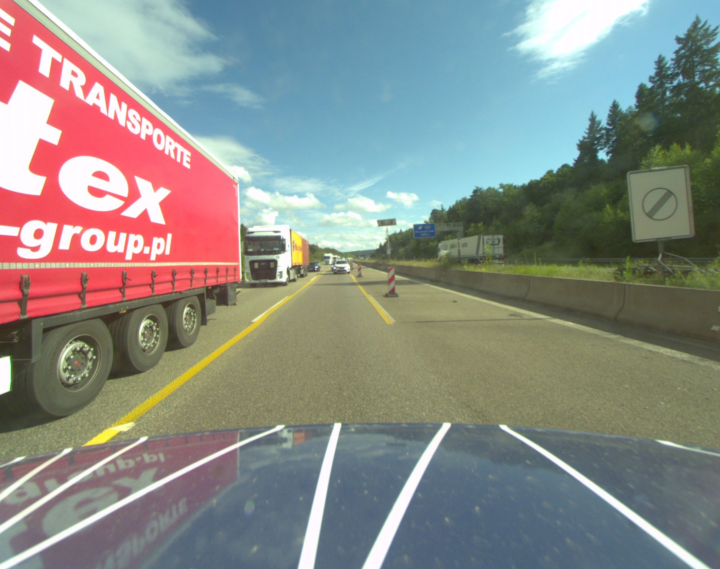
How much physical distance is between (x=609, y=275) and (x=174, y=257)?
11.1 meters

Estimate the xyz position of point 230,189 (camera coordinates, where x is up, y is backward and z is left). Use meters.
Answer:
(2.47, -7.98, 3.38)

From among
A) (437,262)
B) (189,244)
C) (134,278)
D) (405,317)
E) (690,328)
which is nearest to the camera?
(134,278)

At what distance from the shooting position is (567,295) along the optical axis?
366 inches

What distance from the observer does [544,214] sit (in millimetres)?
57909

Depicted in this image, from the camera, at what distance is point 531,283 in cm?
1097

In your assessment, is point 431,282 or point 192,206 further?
point 431,282

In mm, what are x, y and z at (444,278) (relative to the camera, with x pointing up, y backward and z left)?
(373, -19550, -4898)

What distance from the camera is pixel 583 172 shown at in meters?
79.3

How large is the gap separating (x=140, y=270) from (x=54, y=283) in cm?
134

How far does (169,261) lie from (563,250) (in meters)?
48.8

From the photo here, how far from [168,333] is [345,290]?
11986 millimetres

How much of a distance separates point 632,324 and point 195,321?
890cm

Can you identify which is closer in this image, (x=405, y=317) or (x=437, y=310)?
(x=405, y=317)

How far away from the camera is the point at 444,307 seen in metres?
10.7

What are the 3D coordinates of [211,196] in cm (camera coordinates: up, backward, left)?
(191, -670, 327)

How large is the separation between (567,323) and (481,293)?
6393 mm

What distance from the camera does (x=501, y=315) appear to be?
30.0ft

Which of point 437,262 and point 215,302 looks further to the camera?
point 437,262

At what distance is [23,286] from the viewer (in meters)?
2.62

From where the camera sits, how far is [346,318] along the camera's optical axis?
922 cm

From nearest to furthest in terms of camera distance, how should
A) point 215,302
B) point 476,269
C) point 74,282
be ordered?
point 74,282 < point 215,302 < point 476,269

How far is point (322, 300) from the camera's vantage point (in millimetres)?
13318
